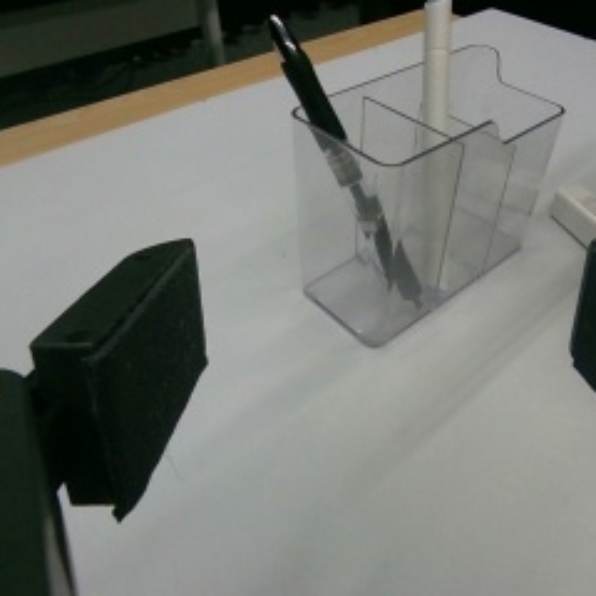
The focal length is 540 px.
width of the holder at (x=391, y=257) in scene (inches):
5.2
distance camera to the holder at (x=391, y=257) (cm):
22.3
